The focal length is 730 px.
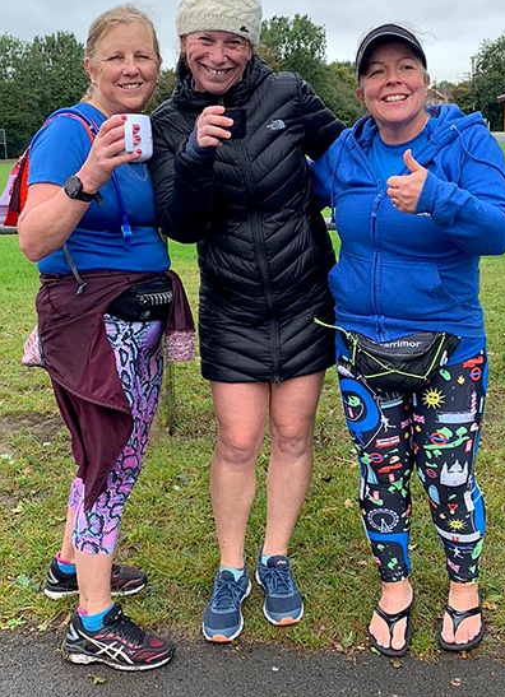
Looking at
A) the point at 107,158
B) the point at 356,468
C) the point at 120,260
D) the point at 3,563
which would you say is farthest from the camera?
the point at 356,468

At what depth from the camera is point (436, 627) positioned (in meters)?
2.78

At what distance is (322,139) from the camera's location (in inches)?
103

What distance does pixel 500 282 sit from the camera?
8.19 m

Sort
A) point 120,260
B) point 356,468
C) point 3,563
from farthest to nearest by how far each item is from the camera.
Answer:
1. point 356,468
2. point 3,563
3. point 120,260

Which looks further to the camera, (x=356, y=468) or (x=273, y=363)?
(x=356, y=468)

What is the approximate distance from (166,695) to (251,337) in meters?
1.24

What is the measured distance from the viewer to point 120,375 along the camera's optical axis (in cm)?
251

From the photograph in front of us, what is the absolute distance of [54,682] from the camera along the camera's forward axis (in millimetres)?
2585

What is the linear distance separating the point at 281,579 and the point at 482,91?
7896cm

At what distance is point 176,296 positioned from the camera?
2628mm

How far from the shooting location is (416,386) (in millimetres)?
2420

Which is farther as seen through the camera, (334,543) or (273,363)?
(334,543)

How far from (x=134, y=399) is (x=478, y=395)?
1.19 m

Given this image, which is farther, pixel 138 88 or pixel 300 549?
pixel 300 549

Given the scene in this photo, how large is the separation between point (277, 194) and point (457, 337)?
30.5 inches

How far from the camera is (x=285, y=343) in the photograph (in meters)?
2.64

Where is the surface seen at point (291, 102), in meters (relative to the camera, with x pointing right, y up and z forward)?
(0.14, 0.86, 2.52)

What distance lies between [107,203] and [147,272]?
0.30 meters

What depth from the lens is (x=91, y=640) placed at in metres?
2.67

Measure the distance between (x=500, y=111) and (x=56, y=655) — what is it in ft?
259

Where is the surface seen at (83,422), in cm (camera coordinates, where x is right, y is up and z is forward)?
(-57, -25, 250)

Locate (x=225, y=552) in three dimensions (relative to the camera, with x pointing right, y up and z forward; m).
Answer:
(-0.11, -0.81, 2.95)
